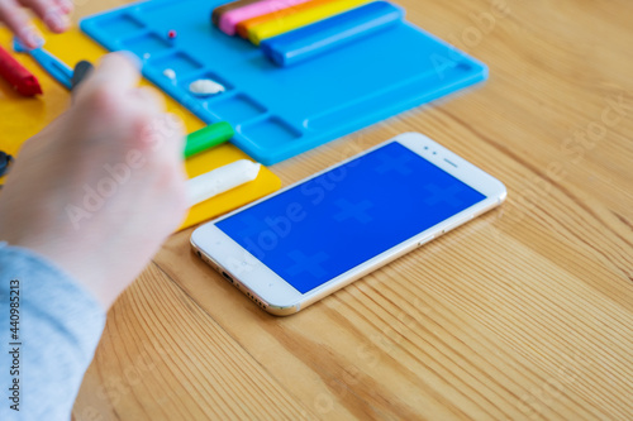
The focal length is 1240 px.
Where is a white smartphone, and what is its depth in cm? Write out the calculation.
Position in the image: (346, 221)
Endpoints: (217, 269), (482, 171)
Size in pixels = √((482 − 217)² + (269 − 171)²) = 283 px
Real size ≈ 13.6 cm
Distance from the camera = focal length × real size ÷ size in pixels = 1240 × 13.6 ÷ 283 = 59.6 cm
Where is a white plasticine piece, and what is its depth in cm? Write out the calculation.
Position in the image: (222, 180)
Endpoints: (189, 194), (261, 164)
Size in pixels = √((261 − 189)² + (194 − 164)²) = 78 px
Real size ≈ 3.9 cm
Distance from the camera = focal length × real size ÷ size in pixels = 1240 × 3.9 ÷ 78 = 62.0 cm
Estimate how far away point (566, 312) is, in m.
0.566
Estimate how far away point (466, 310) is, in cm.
56.4
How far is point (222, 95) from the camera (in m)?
0.693
